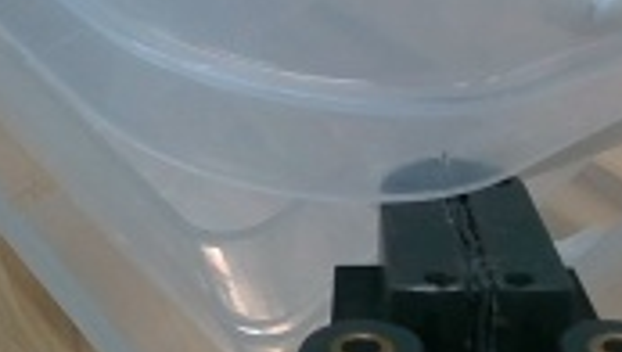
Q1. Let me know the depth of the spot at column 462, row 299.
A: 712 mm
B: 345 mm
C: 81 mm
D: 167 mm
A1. C

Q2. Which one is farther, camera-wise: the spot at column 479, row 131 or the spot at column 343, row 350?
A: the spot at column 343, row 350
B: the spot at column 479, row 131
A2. B

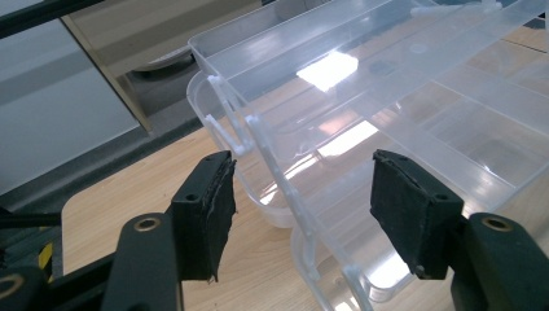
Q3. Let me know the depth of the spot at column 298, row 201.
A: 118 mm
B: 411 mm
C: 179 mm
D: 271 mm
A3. C

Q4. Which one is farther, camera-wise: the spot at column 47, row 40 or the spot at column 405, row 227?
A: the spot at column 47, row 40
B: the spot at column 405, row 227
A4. A

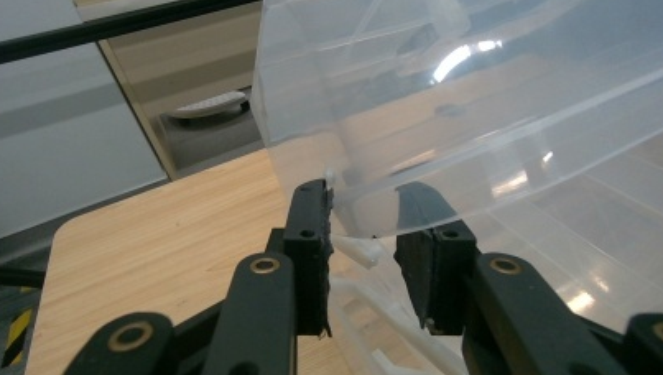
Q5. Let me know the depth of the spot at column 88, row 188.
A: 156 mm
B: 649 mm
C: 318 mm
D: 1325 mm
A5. D

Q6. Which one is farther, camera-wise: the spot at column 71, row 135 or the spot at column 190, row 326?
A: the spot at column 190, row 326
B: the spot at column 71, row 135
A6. B

